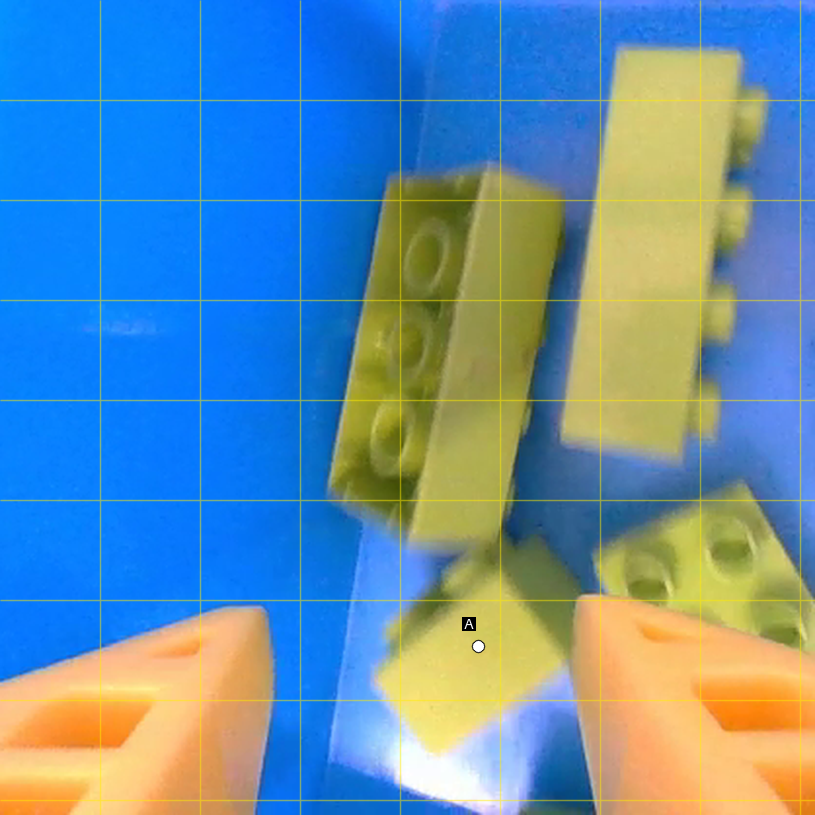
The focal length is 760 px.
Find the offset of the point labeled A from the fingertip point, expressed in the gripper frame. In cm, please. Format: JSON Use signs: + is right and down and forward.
{"right_cm": 1.0, "down_cm": 2.8, "forward_cm": 2.5}
